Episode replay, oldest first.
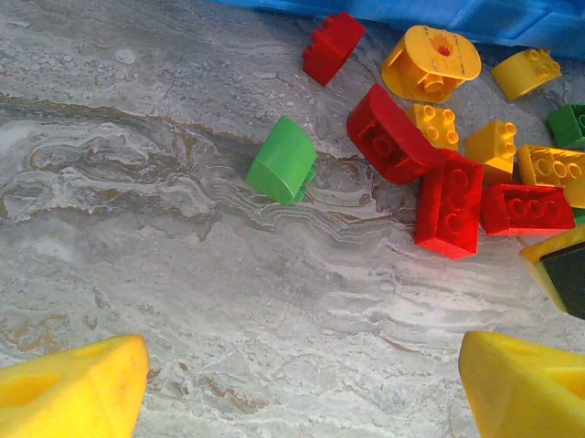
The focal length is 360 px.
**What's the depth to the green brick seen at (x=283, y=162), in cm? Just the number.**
18.5

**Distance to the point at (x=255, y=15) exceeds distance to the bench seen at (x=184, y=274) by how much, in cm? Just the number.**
5.9

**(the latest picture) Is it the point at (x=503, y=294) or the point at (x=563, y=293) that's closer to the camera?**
point at (x=563, y=293)

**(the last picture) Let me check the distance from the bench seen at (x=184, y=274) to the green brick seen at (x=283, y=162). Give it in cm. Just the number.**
7.7

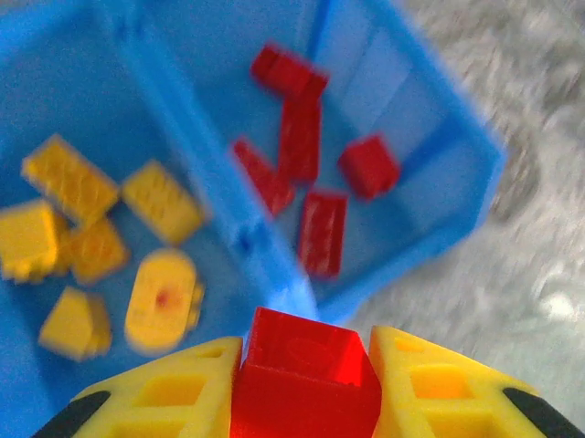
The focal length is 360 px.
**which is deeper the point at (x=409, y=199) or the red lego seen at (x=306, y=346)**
point at (x=409, y=199)

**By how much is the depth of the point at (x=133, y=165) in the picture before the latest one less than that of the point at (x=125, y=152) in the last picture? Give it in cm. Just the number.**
9.6

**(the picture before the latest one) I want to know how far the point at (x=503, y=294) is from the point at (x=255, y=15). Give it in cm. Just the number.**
25.5

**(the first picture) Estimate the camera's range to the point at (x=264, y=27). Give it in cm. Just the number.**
24.1

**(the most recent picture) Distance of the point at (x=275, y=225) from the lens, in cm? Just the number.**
28.7

